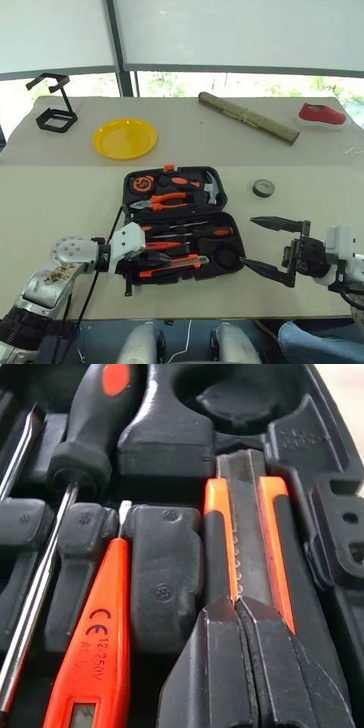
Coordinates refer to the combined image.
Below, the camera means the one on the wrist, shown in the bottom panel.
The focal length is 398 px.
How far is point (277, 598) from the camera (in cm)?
11.4
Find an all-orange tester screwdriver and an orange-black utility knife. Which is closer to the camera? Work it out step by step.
All-orange tester screwdriver: at (88, 679), depth ≈ 9.5 cm
Orange-black utility knife: at (246, 539), depth ≈ 12.9 cm
Depths: 9.5 < 12.9
Closer to the camera: all-orange tester screwdriver
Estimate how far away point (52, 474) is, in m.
0.139
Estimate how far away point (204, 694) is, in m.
0.062
